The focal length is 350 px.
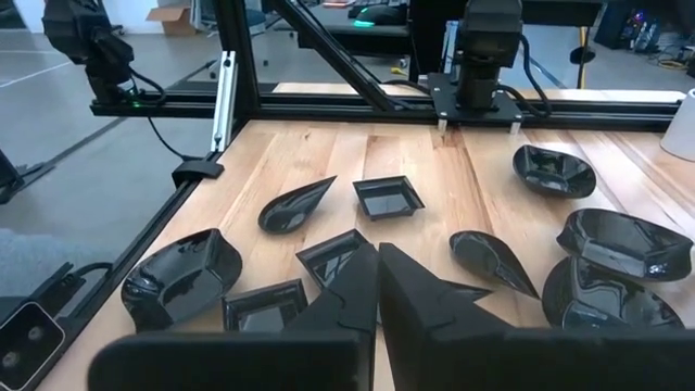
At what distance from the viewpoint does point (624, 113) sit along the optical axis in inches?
20.91

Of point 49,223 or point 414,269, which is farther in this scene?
point 49,223

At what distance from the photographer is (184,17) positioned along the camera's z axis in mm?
4344

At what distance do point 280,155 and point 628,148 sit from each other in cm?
47.4

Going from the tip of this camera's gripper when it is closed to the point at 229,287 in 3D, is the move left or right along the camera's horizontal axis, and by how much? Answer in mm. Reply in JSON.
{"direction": "left", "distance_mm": 101}

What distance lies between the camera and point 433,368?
0.06 metres

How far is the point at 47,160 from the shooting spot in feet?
6.99

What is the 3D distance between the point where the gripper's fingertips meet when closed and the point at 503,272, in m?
0.21

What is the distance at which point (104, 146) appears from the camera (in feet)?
7.49

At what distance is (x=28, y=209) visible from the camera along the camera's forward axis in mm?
1747

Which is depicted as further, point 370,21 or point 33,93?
point 33,93

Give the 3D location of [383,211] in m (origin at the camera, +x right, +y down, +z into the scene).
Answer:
(0.041, 0.013, 0.367)

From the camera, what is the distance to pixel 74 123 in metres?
2.57

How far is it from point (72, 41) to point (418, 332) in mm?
656

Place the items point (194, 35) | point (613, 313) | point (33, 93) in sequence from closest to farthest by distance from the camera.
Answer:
point (613, 313), point (33, 93), point (194, 35)

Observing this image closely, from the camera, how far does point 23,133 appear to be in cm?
244.8

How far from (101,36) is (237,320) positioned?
0.51 metres

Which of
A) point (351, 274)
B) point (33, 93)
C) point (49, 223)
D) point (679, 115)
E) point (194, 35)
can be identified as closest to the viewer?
point (351, 274)

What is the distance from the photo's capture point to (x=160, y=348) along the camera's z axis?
34 mm

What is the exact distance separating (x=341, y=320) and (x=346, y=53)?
50.8 centimetres

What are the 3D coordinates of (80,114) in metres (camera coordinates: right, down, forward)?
(-2.041, -0.650, 2.701)

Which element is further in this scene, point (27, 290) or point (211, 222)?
point (211, 222)

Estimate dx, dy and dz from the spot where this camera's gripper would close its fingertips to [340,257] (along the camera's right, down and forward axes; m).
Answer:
(-0.014, 0.034, 0.201)

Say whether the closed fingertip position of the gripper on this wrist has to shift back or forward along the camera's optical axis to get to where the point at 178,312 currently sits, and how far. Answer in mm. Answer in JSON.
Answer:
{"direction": "forward", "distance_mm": 147}

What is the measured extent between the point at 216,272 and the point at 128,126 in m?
2.72

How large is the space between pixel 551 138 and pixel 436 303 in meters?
0.53

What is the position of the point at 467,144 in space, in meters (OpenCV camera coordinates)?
(0.172, -0.075, 0.490)
